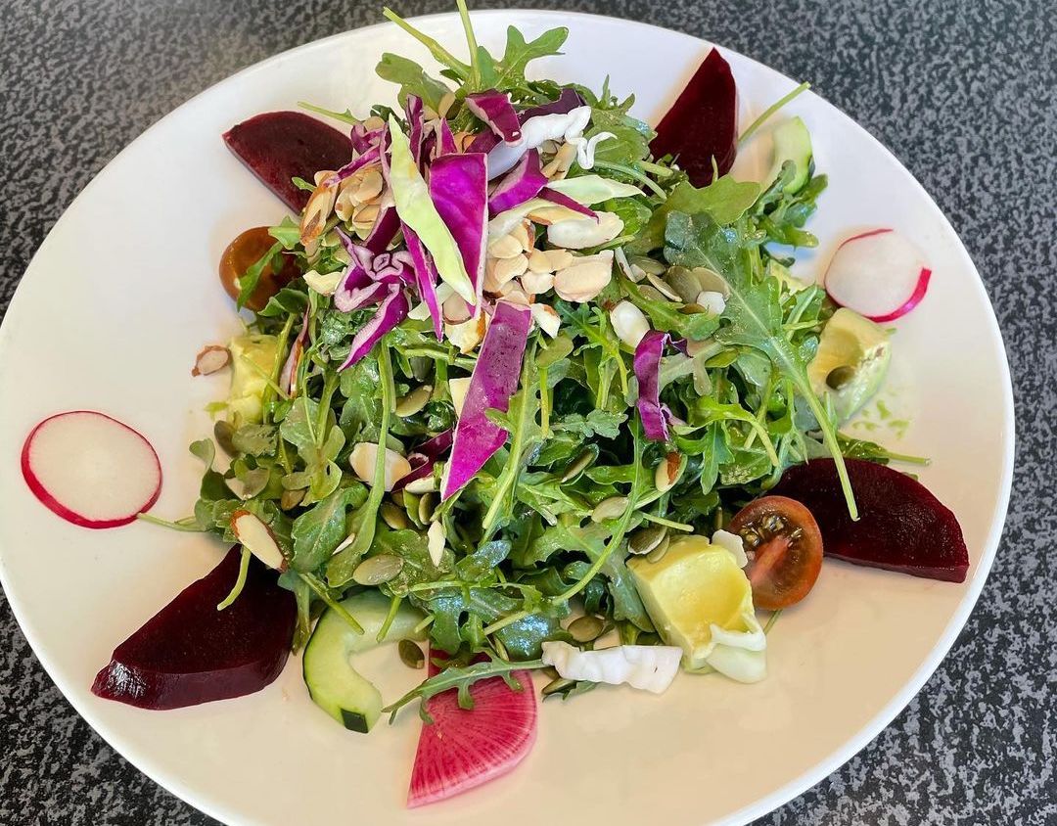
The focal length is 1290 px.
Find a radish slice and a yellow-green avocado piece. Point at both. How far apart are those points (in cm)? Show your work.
Radish slice: at (473, 738), depth ≈ 33.9 cm
Yellow-green avocado piece: at (703, 607), depth ≈ 34.9 cm
Offset in the image plane ≈ 7.0 cm
Depth offset = 34.9 - 33.9 = 1.0 cm
Distance = √(offset in the image plane² + depth offset²) = √(7.0² + 1.0²) = 7.1 cm
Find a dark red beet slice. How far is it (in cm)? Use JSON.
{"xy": [204, 643], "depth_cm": 33.9}
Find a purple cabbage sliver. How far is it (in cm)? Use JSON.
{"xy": [487, 394], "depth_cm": 33.5}
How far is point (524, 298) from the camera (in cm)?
33.3
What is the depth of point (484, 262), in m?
0.330
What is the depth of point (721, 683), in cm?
34.9
